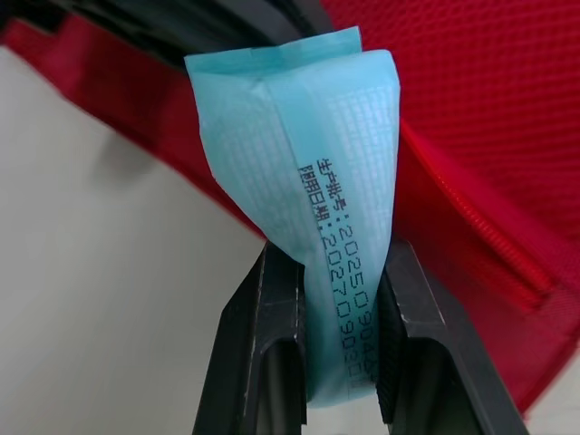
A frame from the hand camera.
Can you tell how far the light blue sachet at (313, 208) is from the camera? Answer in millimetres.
around 62 mm
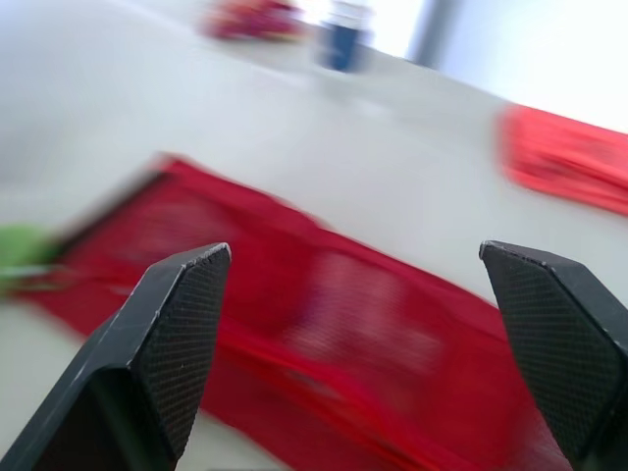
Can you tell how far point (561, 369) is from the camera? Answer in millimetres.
around 69 mm
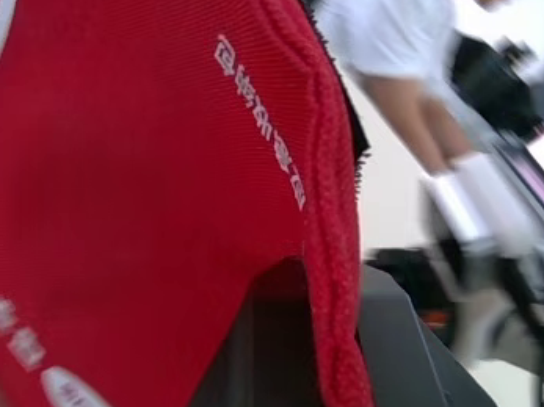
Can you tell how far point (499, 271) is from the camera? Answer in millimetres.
around 305 mm
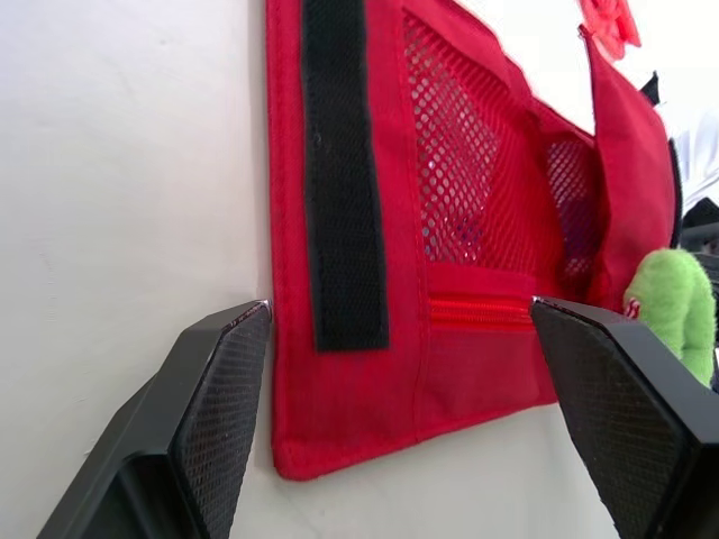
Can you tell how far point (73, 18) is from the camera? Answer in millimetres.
around 88 mm
